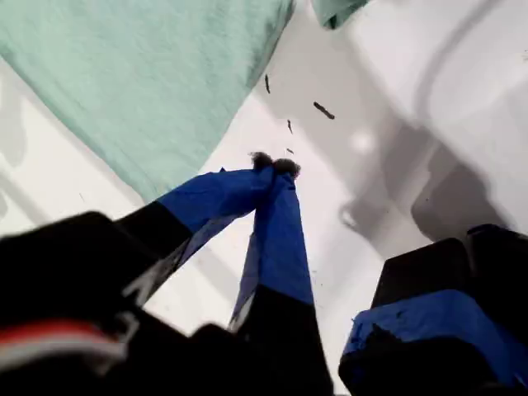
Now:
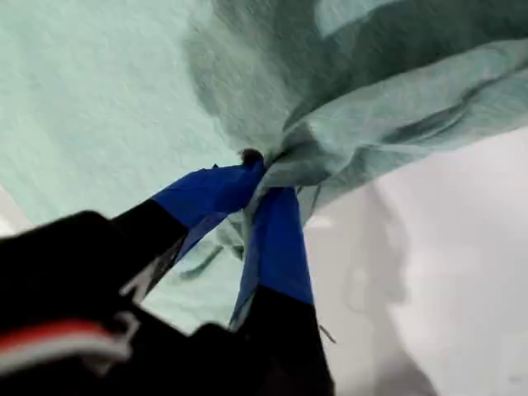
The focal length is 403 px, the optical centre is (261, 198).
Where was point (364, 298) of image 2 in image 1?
[363, 15]
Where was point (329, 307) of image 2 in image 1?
[332, 51]
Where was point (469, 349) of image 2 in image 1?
[497, 35]
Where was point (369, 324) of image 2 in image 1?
[378, 56]
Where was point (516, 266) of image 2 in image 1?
out of view
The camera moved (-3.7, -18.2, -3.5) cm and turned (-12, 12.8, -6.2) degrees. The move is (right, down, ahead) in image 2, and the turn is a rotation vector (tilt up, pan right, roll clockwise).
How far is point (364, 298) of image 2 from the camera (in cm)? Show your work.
Same point in image 1: (363, 15)
Lens distortion: small
With the camera's turn undone = (363, 15) rotated by (12, -12.8, 6.2) degrees = (303, -80)
Shift in y = -80 − 298 = -378 px
Pixels from centre = -80 − 198 = -278 px
Depth = (focal length × move down − pixels from centre × move ahead) ÷ shift = (403 × (-18.2) − (-278) × (-3.5)) ÷ (-378) = (-7334.6 − 973) ÷ (-378) = -8307.6 ÷ (-378) = 22.0 cm
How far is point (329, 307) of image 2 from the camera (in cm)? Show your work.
Same point in image 1: (332, 51)
Lens distortion: small
With the camera's turn undone = (332, 51) rotated by (12, -12.8, 6.2) degrees = (265, -45)
Shift in y = -45 − 307 = -352 px
Pixels from centre = -45 − 198 = -243 px
Depth = (focal length × move down − pixels from centre × move ahead) ÷ shift = (403 × (-18.2) − (-243) × (-3.5)) ÷ (-352) = (-7334.6 − 850.5) ÷ (-352) = -8185.1 ÷ (-352) = 23.3 cm
